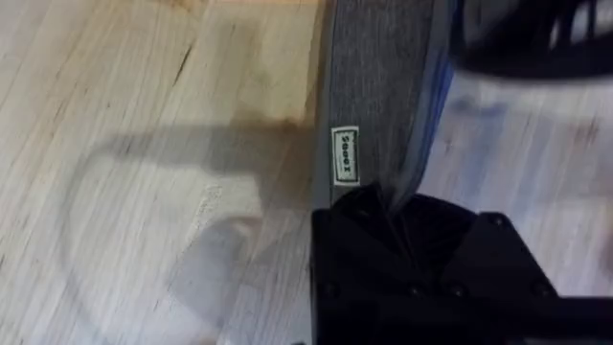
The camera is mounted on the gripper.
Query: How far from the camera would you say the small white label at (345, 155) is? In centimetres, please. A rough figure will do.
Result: 21 centimetres
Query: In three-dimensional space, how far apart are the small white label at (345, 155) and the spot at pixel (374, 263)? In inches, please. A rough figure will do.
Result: 3 inches
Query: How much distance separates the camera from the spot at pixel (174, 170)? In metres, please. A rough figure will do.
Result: 0.24 metres
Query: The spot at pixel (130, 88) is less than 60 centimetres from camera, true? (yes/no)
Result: yes
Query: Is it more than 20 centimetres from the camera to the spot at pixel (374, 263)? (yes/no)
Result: no
